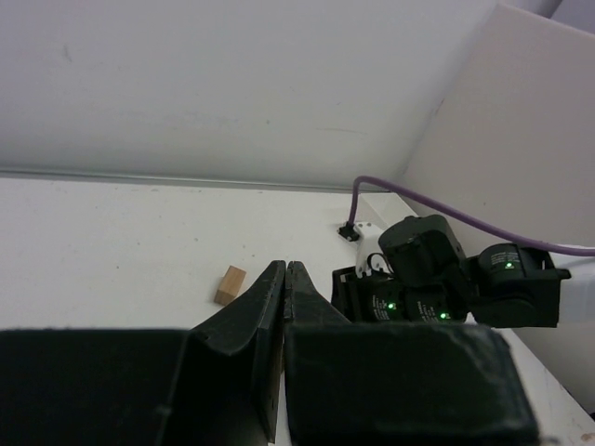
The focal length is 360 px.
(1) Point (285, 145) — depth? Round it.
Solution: 89 centimetres
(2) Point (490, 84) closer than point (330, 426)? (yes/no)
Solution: no
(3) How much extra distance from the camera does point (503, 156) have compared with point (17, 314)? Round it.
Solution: 43 centimetres
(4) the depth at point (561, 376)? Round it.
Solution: 78 centimetres
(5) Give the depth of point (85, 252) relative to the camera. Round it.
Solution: 55 centimetres
